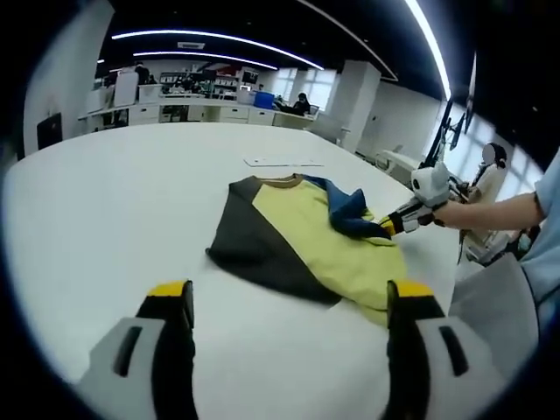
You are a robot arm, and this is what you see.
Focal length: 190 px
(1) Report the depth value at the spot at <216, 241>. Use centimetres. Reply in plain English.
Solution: The spot at <216, 241> lies at roughly 22.5 centimeters from the camera.
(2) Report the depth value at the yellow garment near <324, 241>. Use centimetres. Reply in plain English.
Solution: The yellow garment near <324, 241> lies at roughly 29.5 centimeters from the camera.
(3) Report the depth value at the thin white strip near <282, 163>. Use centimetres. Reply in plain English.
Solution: The thin white strip near <282, 163> lies at roughly 56.2 centimeters from the camera.
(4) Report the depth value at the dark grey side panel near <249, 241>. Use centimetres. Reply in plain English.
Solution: The dark grey side panel near <249, 241> lies at roughly 24.3 centimeters from the camera.
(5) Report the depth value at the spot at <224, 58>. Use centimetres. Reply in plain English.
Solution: The spot at <224, 58> lies at roughly 452.5 centimeters from the camera.
